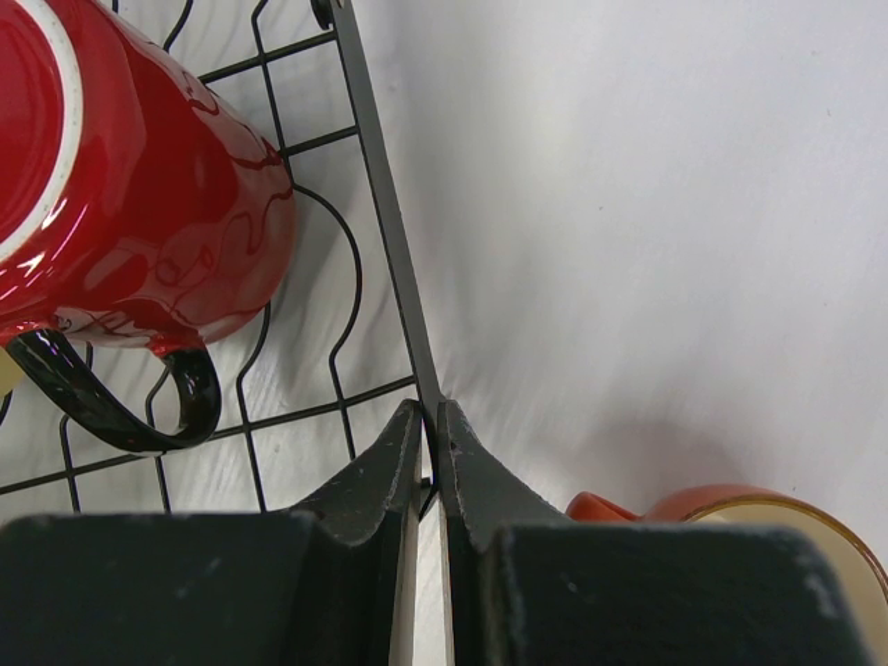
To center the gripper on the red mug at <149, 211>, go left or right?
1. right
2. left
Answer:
2. left
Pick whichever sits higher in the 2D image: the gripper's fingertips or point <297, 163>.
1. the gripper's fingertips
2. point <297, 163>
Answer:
2. point <297, 163>
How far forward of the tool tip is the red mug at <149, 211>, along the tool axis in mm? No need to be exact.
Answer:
17 mm.
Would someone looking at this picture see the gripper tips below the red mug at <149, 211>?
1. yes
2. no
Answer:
1. yes
